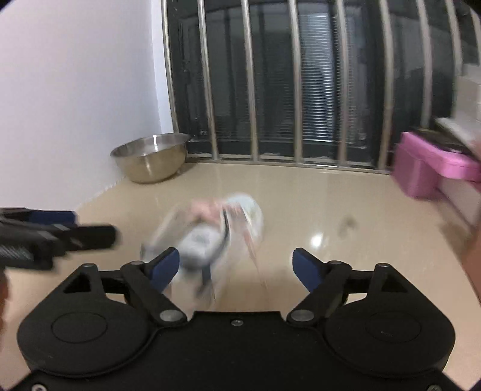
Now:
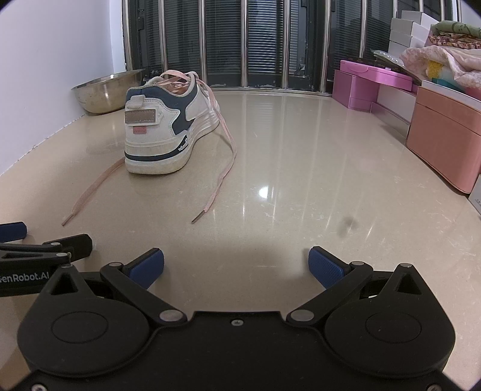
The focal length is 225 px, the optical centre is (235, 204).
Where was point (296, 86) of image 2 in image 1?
[355, 159]
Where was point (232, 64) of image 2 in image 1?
[286, 130]
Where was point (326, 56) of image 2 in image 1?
[387, 124]
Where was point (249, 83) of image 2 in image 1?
[304, 154]
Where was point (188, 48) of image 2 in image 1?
[237, 110]
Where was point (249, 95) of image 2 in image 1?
[302, 171]
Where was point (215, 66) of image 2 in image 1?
[267, 131]
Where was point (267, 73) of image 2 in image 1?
[323, 143]
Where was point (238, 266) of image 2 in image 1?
out of view
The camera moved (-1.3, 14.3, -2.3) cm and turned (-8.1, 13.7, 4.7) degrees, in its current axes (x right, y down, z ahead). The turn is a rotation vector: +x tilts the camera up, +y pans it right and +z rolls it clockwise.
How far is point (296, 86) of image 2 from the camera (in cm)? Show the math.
Match in image 1: (355, 159)
Lens distortion: too large to triangulate
Estimated depth ≈ 64.8 cm
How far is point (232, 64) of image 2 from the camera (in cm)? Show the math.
Match in image 1: (286, 130)
Lens distortion: too large to triangulate
Estimated depth ≈ 61.8 cm
